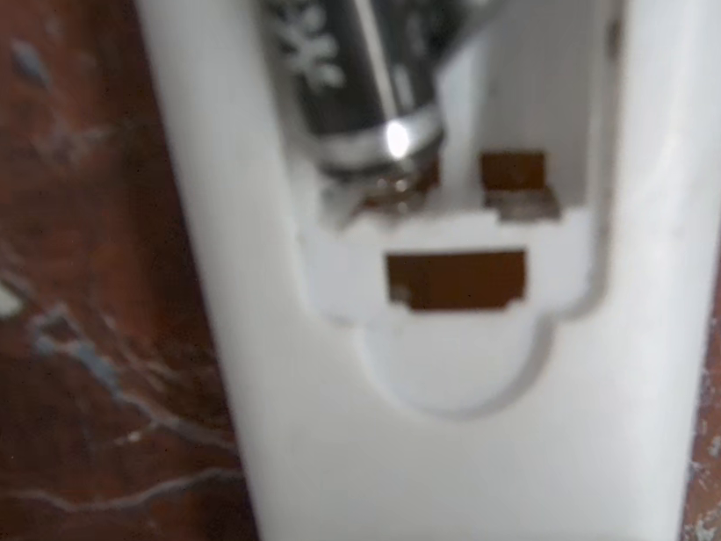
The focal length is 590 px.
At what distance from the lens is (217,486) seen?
0.08m

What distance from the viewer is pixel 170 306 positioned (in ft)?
0.24

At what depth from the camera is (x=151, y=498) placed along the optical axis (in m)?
0.08

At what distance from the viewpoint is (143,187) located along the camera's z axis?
0.223 ft

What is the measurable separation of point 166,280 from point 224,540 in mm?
35

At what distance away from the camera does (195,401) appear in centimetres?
7.6

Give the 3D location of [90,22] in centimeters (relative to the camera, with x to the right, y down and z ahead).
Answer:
(-2.3, -2.0, 6.3)

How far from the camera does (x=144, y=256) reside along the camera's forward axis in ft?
0.23

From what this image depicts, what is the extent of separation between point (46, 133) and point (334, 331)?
0.03 meters

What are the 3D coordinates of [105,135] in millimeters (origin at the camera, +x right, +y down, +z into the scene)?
(-24, -12, 66)

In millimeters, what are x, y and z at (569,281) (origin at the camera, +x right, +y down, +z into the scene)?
(18, 1, 48)

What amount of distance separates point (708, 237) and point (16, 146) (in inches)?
2.53

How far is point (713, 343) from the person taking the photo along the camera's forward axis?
0.300 ft

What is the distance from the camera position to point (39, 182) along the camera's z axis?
0.07 m

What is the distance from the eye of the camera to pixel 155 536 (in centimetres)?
8.0

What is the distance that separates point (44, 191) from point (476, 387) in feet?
0.15

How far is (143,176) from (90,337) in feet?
0.06
